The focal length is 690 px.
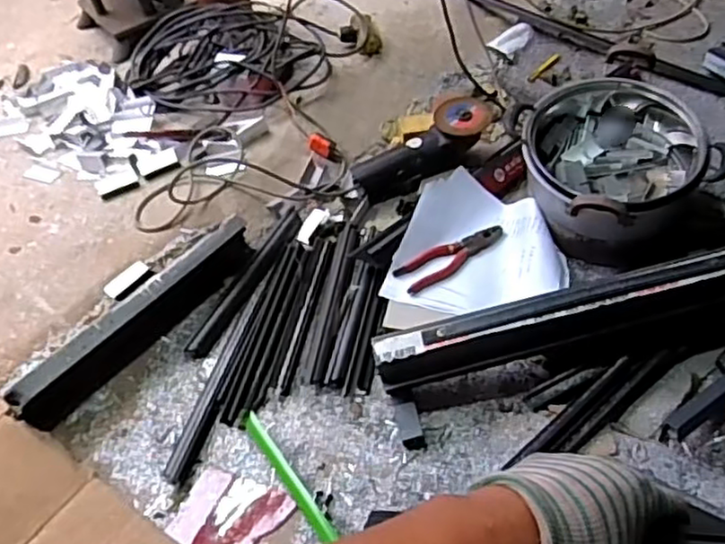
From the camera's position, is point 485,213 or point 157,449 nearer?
point 157,449

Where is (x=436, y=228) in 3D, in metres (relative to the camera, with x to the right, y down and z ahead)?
(0.121, -0.070, 1.104)

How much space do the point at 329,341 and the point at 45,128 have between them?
745 millimetres

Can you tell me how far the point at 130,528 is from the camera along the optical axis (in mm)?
896

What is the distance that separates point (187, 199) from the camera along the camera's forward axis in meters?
1.166

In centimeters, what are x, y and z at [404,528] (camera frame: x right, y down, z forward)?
(2.2, 12.4, 34.3)

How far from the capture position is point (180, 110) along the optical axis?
135.6 cm

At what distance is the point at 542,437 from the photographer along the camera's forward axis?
34.22 inches

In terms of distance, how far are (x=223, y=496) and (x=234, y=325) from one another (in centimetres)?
24.6

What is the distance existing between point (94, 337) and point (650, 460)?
2.399 feet

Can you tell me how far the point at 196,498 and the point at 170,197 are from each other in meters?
0.476

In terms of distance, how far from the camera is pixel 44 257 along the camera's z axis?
1.152 meters

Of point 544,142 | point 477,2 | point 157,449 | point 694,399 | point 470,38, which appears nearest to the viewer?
point 694,399

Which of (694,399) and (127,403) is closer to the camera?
(694,399)

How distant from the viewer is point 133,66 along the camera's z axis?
1.467 m

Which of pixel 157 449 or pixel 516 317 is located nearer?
pixel 516 317

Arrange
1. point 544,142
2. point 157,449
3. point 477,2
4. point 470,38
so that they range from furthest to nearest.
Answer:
point 477,2, point 470,38, point 544,142, point 157,449

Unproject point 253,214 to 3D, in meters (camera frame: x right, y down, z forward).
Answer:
(-0.172, -0.094, 1.173)

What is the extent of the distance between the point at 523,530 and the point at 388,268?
2.471ft

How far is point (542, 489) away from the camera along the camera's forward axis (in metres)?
0.358

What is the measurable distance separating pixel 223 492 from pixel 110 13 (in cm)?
113.4

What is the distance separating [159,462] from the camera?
37.78 inches

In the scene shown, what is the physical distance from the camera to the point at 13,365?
3.318 feet
